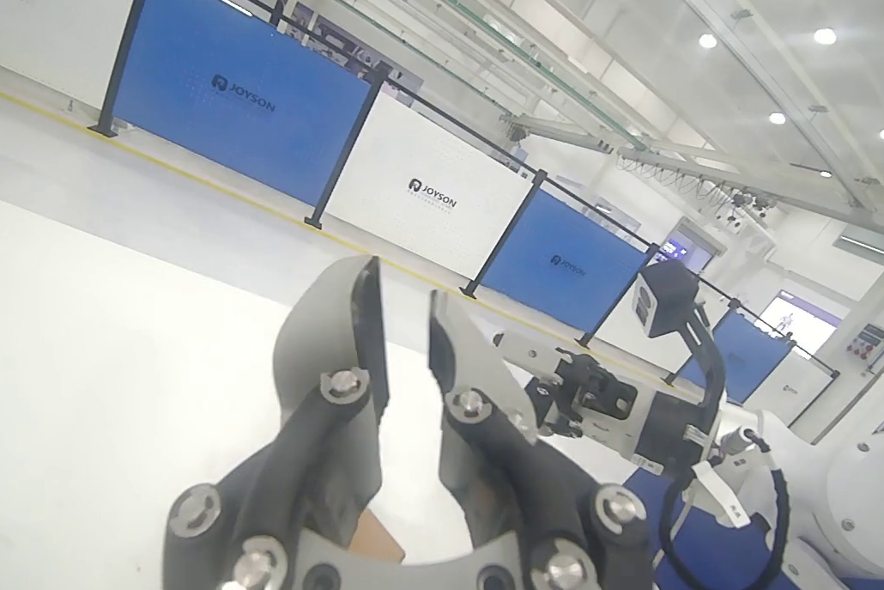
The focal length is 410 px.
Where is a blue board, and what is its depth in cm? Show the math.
Location: (228, 88)
Opposite edges: (134, 39), (346, 137)
Apparent span = sqrt((346 - 134)^2 + (137 - 39)^2) = 234 px
Actual span ≈ 141.1 cm
Distance = focal length * actual span / apparent span = 410 * 141.1 / 234 = 247.2 cm
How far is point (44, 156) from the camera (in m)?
1.980
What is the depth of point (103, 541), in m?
0.248
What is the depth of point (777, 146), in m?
5.045
